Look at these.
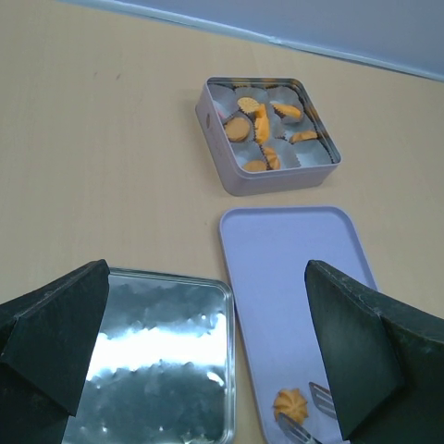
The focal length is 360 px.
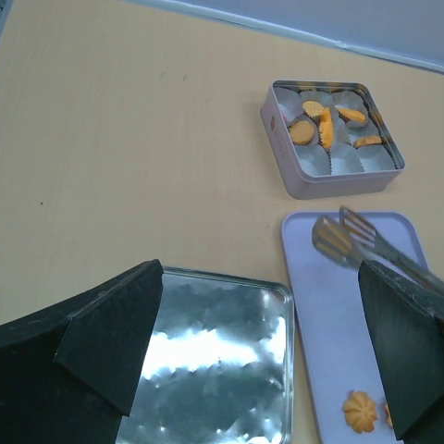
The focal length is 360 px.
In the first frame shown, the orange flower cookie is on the right.
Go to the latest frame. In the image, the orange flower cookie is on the right.
